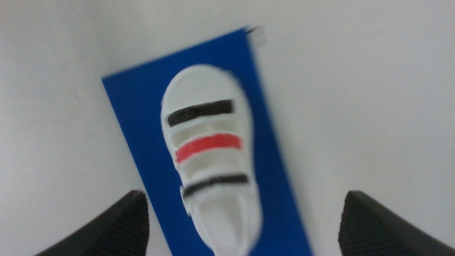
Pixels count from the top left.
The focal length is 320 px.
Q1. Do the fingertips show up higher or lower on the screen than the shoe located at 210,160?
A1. lower

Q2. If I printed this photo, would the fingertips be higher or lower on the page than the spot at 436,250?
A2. higher

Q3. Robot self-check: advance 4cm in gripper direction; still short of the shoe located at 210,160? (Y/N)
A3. Y

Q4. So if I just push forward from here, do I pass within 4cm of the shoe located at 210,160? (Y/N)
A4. Y

